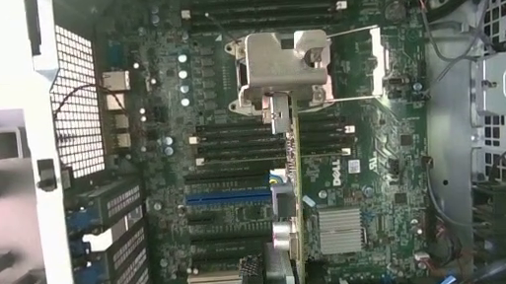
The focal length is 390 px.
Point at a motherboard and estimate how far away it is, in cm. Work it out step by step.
Pixel: (210, 159)
Edge pixels: (115, 147), (425, 121)
Size in pixels = √((425 - 115)² + (147 - 121)²) = 311 px
Actual size ≈ 30.1 cm
Depth = focal length × actual size / size in pixels = 390 × 30.1 / 311 = 37.7 cm
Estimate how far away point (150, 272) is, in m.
0.388
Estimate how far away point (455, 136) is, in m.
0.398
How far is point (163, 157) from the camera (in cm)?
38.1
